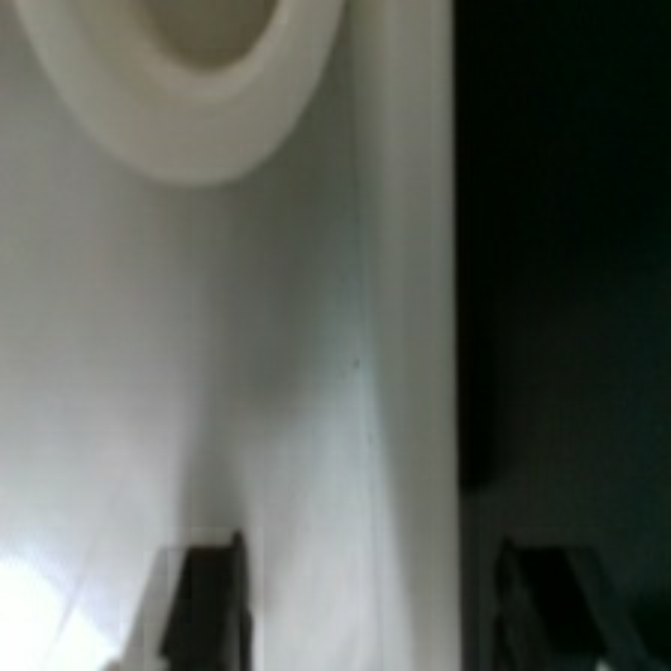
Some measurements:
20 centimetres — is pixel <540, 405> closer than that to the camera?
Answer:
yes
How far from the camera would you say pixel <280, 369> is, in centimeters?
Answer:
roughly 8.5 centimetres
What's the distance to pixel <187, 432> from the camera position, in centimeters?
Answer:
roughly 8.4 centimetres
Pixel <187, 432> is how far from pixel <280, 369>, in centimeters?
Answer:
roughly 1.8 centimetres
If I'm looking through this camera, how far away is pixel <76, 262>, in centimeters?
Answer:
roughly 7.6 centimetres
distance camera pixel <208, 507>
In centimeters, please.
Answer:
roughly 8.8 centimetres
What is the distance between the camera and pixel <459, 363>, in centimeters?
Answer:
roughly 9.0 centimetres
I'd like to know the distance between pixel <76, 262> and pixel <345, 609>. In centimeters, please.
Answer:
roughly 6.1 centimetres
